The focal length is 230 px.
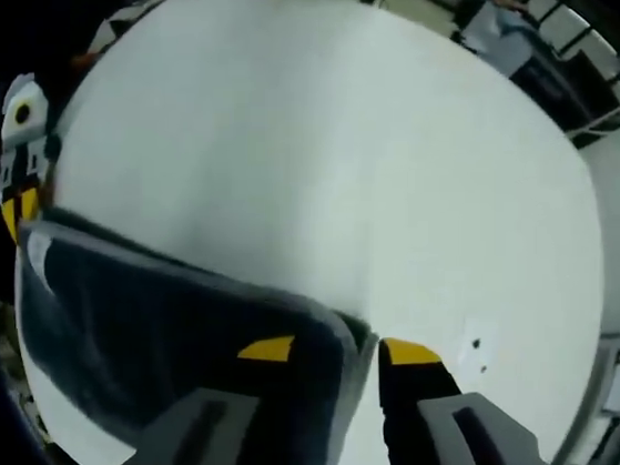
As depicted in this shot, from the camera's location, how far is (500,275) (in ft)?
0.593

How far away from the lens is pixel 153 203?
15.7 cm

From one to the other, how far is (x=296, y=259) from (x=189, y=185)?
10.1cm

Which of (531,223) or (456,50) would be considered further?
(456,50)

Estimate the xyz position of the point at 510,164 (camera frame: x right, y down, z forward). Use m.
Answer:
(0.263, -0.091, 0.217)

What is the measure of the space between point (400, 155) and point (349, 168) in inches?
2.07

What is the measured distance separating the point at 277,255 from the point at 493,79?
0.482m

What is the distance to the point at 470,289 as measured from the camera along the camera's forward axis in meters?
0.173

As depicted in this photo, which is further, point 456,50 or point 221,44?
point 456,50

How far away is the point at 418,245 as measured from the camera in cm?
17.5

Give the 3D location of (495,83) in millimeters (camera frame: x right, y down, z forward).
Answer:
(332, -279, 264)

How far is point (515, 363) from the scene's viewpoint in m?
0.162

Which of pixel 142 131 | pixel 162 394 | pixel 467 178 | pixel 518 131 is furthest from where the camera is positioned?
pixel 518 131

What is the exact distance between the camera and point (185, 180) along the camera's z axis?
0.164 metres

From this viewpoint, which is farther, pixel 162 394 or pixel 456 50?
pixel 456 50

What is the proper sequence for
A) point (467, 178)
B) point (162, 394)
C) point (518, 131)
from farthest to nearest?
point (518, 131) > point (467, 178) > point (162, 394)

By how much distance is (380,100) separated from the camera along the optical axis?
0.668 ft

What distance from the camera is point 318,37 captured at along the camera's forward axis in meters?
0.218

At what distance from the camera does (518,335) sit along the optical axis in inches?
6.68

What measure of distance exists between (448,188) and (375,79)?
5.58 inches

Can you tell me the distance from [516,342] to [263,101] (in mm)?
370

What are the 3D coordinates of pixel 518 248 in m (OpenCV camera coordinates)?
(0.238, 0.019, 0.191)

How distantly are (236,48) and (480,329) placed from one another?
1.299ft
